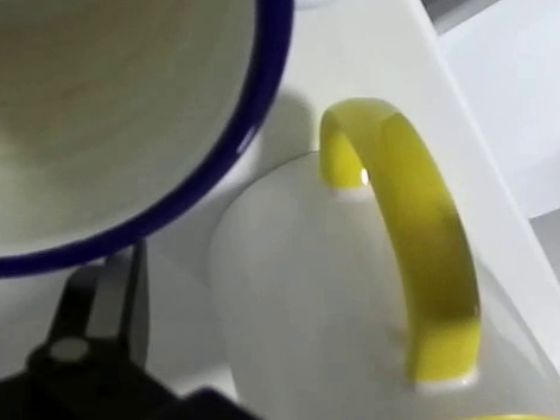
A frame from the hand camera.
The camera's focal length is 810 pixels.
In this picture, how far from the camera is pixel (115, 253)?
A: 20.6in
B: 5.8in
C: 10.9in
B
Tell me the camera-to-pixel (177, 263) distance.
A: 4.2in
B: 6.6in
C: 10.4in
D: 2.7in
C
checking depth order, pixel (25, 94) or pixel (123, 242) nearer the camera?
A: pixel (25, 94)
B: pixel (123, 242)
B
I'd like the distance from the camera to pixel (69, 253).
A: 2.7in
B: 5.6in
B
